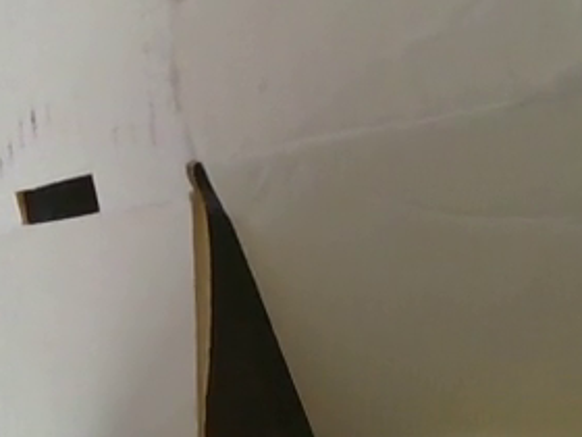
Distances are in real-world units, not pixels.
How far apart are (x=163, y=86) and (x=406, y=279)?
37mm

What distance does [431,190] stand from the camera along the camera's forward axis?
0.078m

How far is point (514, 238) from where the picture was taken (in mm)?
75

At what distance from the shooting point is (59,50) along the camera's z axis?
0.115 metres

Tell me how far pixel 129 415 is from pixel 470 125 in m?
0.056

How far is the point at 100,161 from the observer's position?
10.5 cm

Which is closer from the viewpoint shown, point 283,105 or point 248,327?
point 283,105

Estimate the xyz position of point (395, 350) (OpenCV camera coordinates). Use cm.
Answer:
(1.1, 1.4, 8.6)

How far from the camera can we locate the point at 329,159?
0.083 meters

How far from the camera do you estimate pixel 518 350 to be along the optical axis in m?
0.078

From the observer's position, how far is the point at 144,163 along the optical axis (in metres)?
0.099

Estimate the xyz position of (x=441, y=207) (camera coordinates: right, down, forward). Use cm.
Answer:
(1.4, -0.1, 7.8)

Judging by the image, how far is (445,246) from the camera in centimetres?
7.8

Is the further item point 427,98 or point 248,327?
point 248,327

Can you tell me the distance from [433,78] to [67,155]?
0.056 meters

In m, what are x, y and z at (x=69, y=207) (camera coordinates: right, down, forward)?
(-0.031, -0.002, 0.111)

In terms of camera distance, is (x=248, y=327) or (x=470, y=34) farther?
(x=248, y=327)

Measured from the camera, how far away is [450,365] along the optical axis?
0.083m

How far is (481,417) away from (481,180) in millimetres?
24
